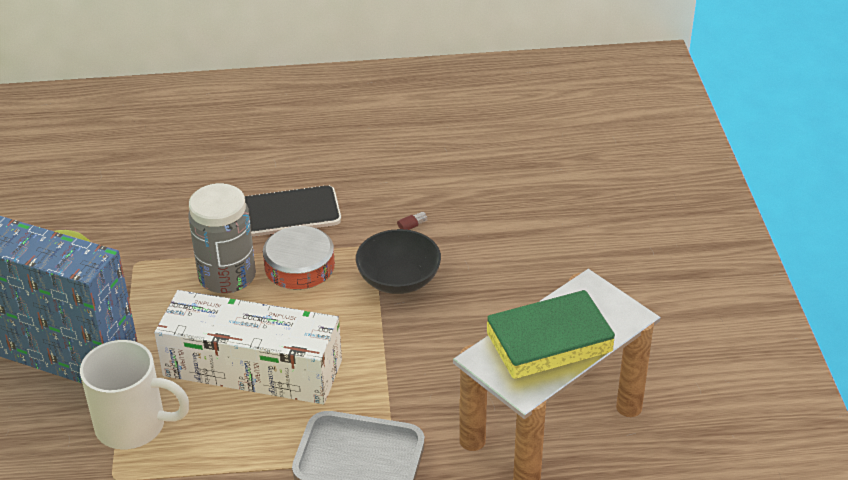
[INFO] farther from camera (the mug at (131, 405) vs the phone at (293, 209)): The phone
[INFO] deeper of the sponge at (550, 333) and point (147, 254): Point (147, 254)
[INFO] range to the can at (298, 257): 5.4 feet
